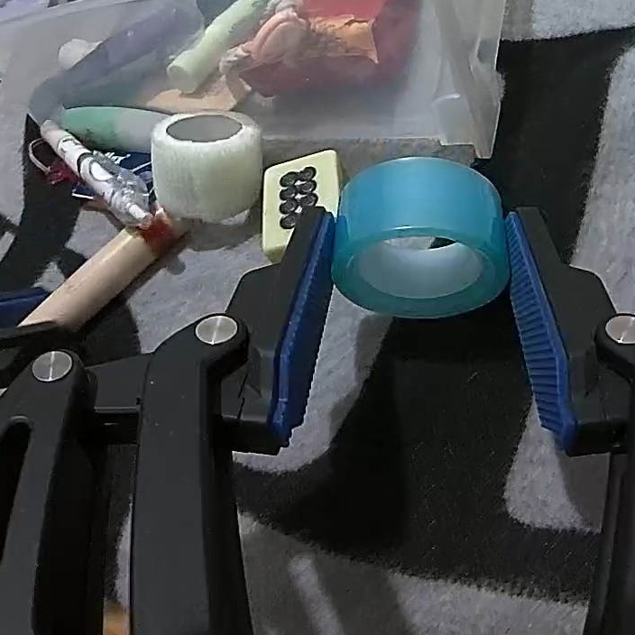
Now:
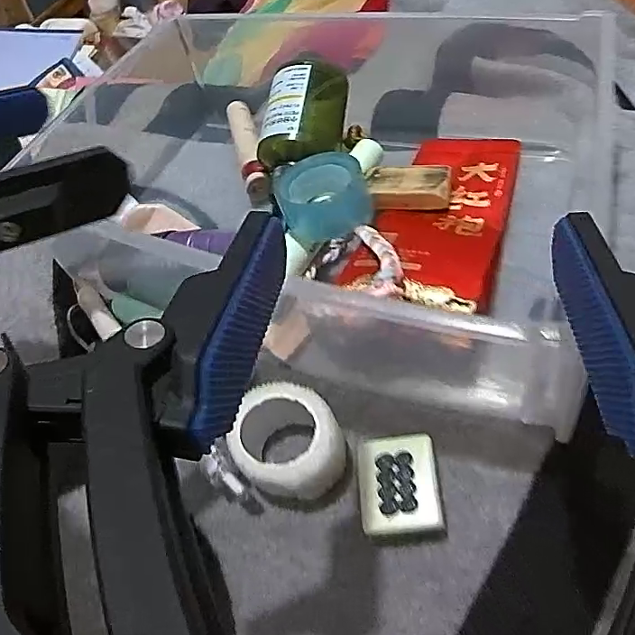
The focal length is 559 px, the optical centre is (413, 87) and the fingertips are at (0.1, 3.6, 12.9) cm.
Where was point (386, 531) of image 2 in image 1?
[285, 245]
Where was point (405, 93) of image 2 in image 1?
out of view
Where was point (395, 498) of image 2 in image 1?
[296, 211]
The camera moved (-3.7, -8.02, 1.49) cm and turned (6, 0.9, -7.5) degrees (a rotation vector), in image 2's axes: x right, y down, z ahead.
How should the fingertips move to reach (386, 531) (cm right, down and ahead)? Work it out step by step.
In image 1: (285, 245)
Lens distortion: too large to triangulate
Depth ~ 12.9 cm
Right of the camera ~ -0.8 cm
Down from the camera ~ 13.4 cm
Offset = (right, down, depth) - fingertips = (-0.8, 13.4, 12.9) - (0.1, 3.6, 12.9) = (-0.9, 9.8, 0.0) cm
Is that point where the fingertips would close? no
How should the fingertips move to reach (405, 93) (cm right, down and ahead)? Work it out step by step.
In image 1: out of view, so can't triangulate
Depth ~ 29.6 cm
Right of the camera = (x - centre x) * depth / focal length = (405 - 413) * 29.6 / 559 = -0.4 cm
Down from the camera = (y - centre y) * depth / focal length = (93 - 87) * 29.6 / 559 = 0.3 cm
Offset = (right, down, depth) - fingertips = (-0.4, 0.3, 29.6) - (0.1, 3.6, 12.9) = (-0.5, -3.3, 16.7) cm
Is that point where the fingertips would close? no
